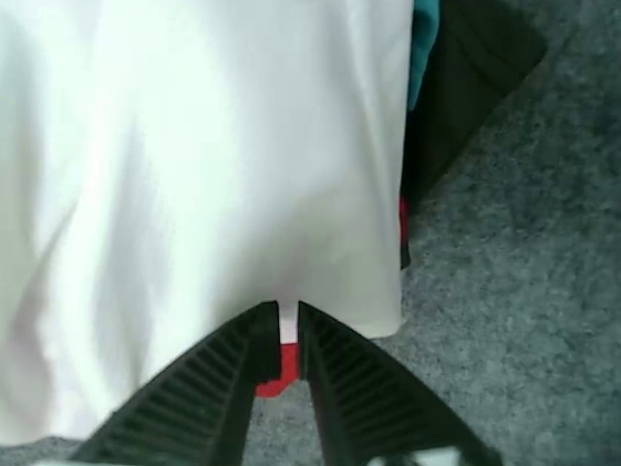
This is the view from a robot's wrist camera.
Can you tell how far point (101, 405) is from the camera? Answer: around 4 in
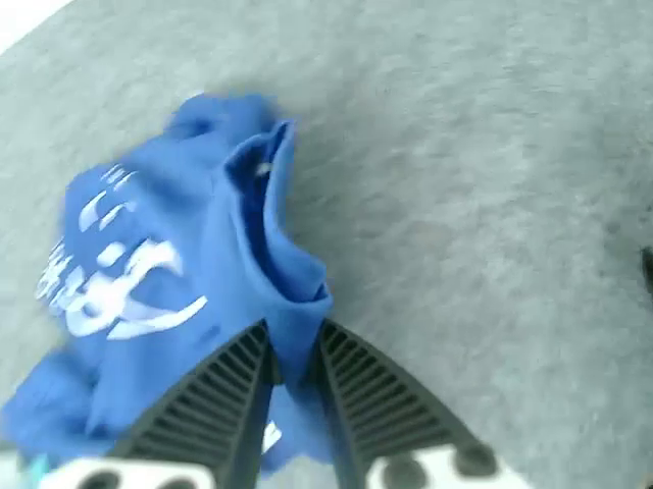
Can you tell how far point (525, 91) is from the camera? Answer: around 12 in
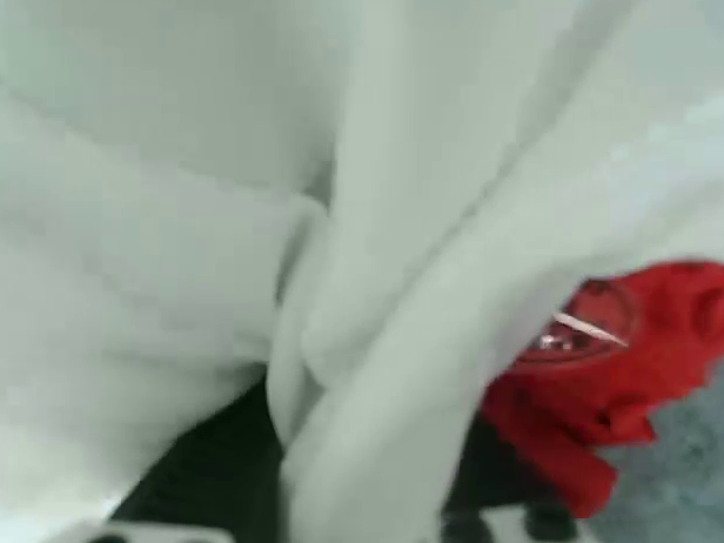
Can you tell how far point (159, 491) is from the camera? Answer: around 4 in
